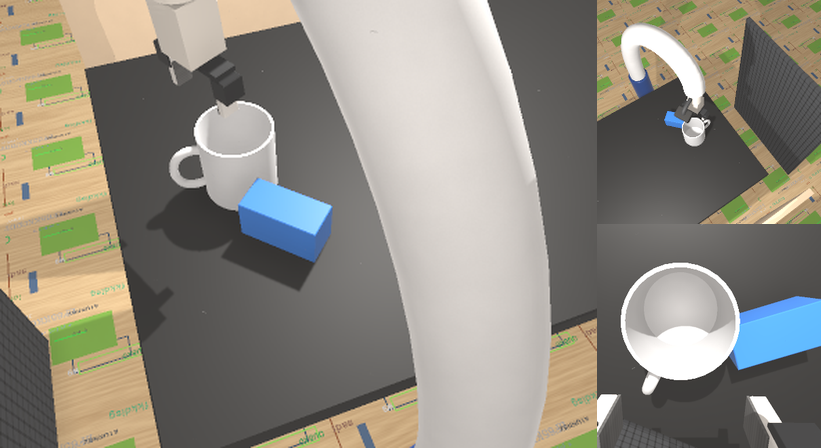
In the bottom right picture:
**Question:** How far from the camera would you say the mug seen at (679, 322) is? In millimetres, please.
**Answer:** 256 mm

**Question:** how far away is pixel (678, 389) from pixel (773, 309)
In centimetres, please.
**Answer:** 14.5 cm

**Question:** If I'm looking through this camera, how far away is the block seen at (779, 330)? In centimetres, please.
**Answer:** 22.0 cm

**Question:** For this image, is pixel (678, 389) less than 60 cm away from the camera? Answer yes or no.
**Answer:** yes

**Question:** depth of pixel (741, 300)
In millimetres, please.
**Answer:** 263 mm

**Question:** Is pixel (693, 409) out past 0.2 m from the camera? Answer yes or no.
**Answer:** yes

